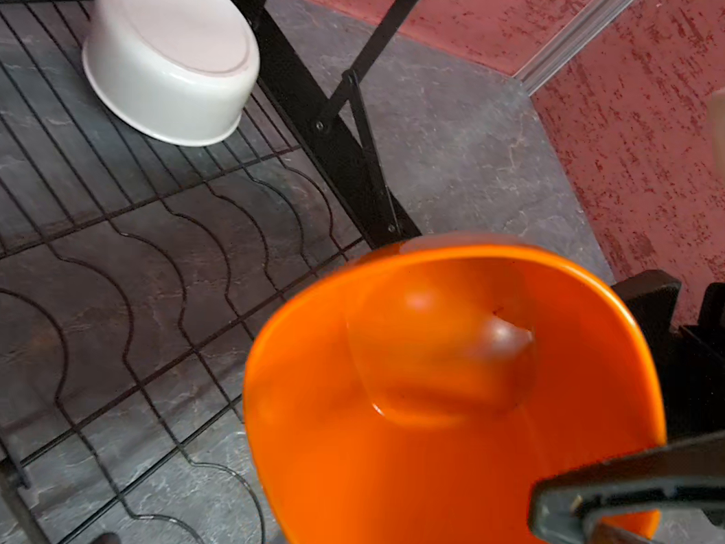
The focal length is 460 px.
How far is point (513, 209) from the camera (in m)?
0.604
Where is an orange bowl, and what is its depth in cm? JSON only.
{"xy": [450, 374], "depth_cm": 18.1}
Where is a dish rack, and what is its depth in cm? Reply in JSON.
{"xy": [74, 260], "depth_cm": 27.1}
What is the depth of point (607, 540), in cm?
8.8
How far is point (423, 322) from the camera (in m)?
0.176
